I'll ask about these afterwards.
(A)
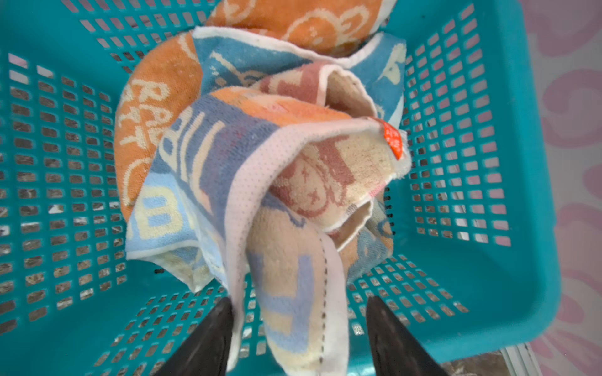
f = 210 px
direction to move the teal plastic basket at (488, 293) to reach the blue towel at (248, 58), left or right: left
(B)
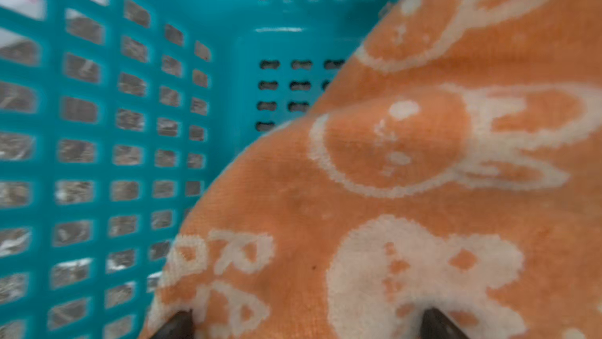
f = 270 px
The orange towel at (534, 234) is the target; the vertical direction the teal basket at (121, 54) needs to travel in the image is down.
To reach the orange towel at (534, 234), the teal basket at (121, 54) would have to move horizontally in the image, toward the right.
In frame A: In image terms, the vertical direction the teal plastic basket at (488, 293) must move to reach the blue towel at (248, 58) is up.
